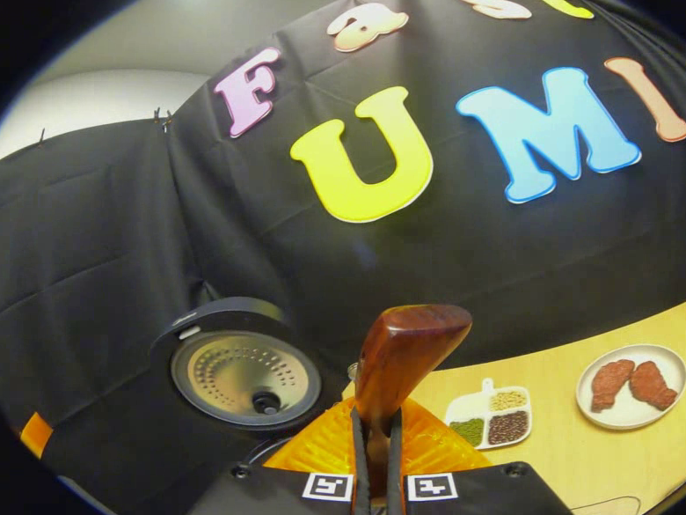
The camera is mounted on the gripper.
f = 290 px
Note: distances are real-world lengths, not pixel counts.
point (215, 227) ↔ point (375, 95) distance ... 68.7 cm.
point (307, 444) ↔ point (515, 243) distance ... 56.4 cm.
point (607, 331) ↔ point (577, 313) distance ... 11.1 cm.
